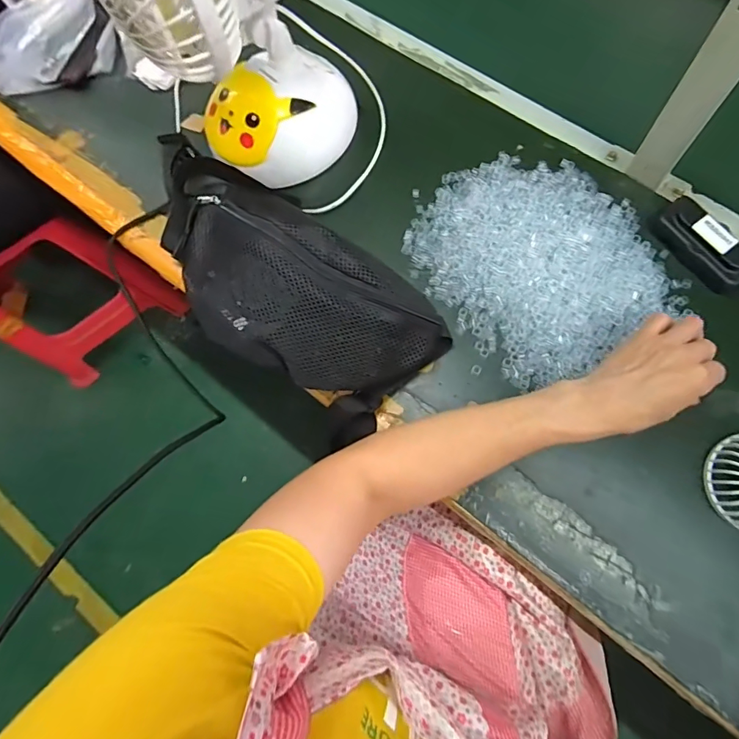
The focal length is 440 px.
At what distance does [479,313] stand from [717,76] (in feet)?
0.933

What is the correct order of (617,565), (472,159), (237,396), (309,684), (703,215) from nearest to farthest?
(309,684) → (617,565) → (703,215) → (472,159) → (237,396)

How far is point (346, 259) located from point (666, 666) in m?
0.441

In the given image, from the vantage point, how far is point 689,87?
355 mm

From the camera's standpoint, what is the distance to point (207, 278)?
445mm

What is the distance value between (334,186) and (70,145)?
1.134 ft

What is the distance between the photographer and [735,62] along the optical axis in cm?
32.8

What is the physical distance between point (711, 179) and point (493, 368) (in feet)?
2.528

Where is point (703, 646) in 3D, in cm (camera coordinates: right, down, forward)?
(28.1, 23.0, 35.4)

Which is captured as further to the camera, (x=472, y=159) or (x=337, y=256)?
(x=472, y=159)

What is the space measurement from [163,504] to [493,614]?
1011mm

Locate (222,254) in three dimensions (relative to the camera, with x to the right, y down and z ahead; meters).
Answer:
(-0.135, -0.110, 0.432)

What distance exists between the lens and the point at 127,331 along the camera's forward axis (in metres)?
1.247

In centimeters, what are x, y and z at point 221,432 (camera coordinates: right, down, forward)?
(-38.4, 16.4, 124.8)

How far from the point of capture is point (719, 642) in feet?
1.164

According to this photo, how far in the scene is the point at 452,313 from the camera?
0.449 m

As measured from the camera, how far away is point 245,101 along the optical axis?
0.470 m

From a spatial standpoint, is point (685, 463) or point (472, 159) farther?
point (472, 159)

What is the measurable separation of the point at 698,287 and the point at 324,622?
49.9cm

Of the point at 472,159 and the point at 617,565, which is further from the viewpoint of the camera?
the point at 472,159

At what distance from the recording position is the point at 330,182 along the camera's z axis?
1.651 feet

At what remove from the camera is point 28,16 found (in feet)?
1.823

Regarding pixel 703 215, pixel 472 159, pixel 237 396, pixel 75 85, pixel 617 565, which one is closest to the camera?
pixel 617 565
